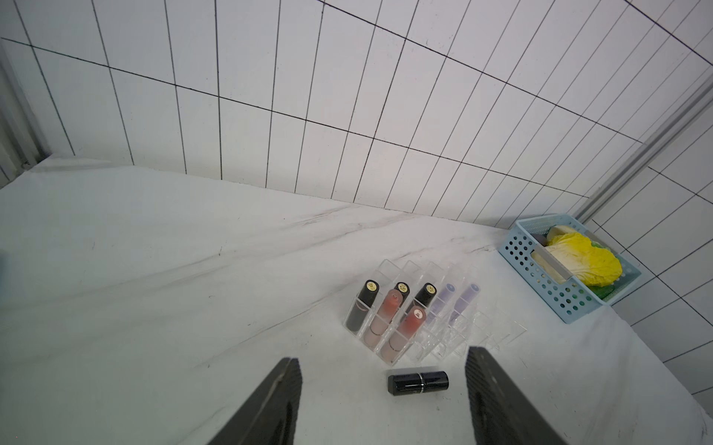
Give the depth of the point at [87, 410] relative to the camera. Measure in cm.
Answer:
20.8 cm from the camera.
Give the depth of the point at [248, 176] relative to the camera. Measure in cm.
Answer:
Around 48.6 cm.
How far does the point at [642, 270] lie from the point of view of this shot? Measure in cm.
Answer:
Approximately 61.1 cm.
What depth does the camera see the point at [267, 230] at? Measure in cm.
Answer:
The point at [267, 230] sits about 40.5 cm away.
What's the 3D distance the point at [267, 230] to the point at [248, 176]? Measure in cm.
Answer:
Close to 14.3 cm.
Need to know the nearer one: the point at [521, 197] or the point at [202, 428].
Answer:
Closer: the point at [202, 428]
Tell me if the point at [590, 211] is nearer to the camera than 40 cm.
Answer:
no
Using depth, how far is the point at [521, 197] from the point at [590, 211]? Measure in cm.
Answer:
They're about 23.6 cm apart.
